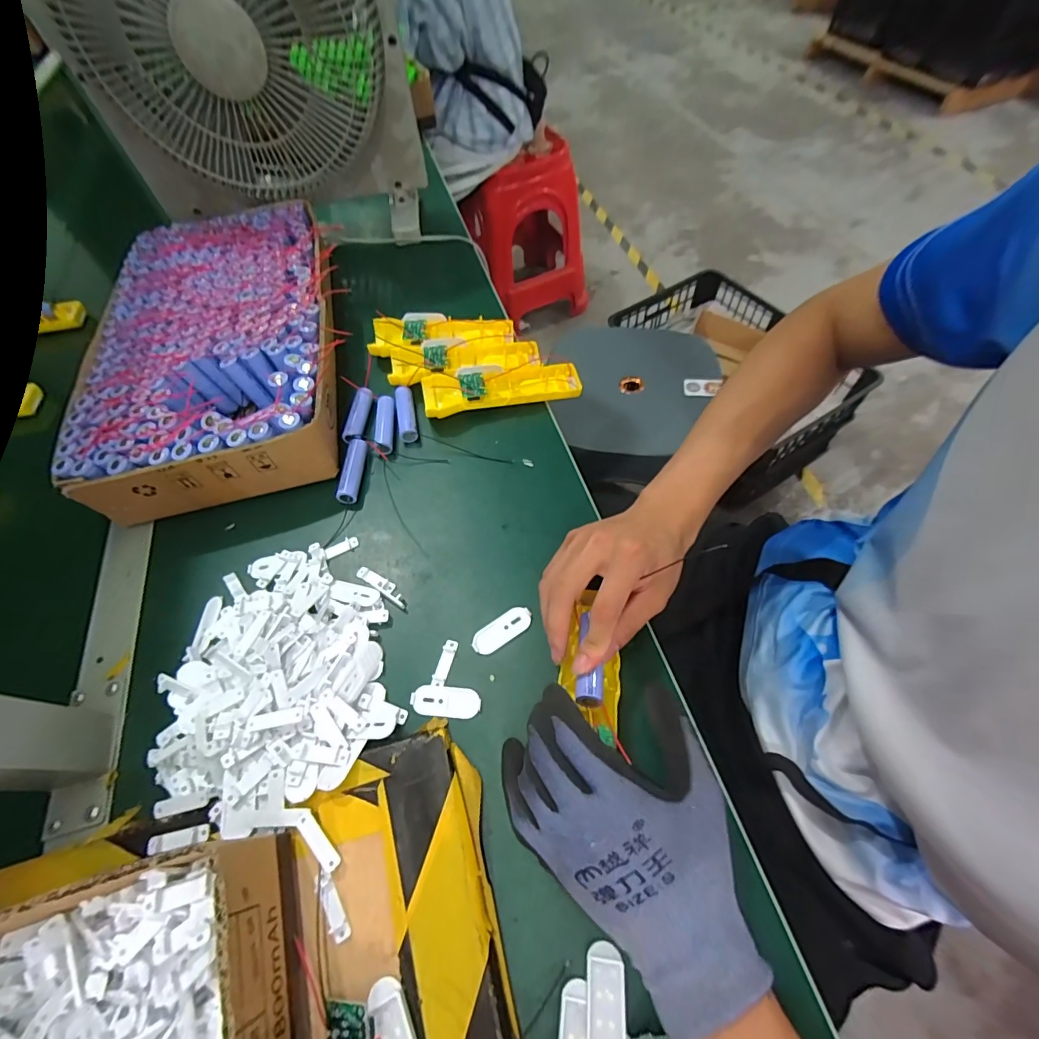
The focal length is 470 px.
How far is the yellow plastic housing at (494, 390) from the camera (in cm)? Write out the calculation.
Edges: (422, 396), (581, 382)
Physical span ≈ 16.6 cm
Apparent span = √((581 - 422)² + (396 - 382)²) = 160 px
Depth = focal length × physical span / apparent span = 470 × 16.6 / 160 = 48.8 cm
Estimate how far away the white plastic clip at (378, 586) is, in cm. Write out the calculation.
Edges: (358, 569), (407, 607)
Physical span ≈ 5.2 cm
Apparent span = √((407 - 358)² + (607 - 569)²) = 62 px
Depth = focal length × physical span / apparent span = 470 × 5.2 / 62 = 39.4 cm
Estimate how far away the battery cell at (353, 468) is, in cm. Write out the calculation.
Edges: (360, 438), (344, 505)
Physical span ≈ 6.6 cm
Apparent span = √((360 - 344)² + (505 - 438)²) = 69 px
Depth = focal length × physical span / apparent span = 470 × 6.6 / 69 = 45.0 cm
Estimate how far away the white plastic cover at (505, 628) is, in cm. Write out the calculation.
Edges: (473, 650), (530, 611)
Physical span ≈ 5.4 cm
Apparent span = √((530 - 473)² + (650 - 611)²) = 69 px
Depth = focal length × physical span / apparent span = 470 × 5.4 / 69 = 36.8 cm
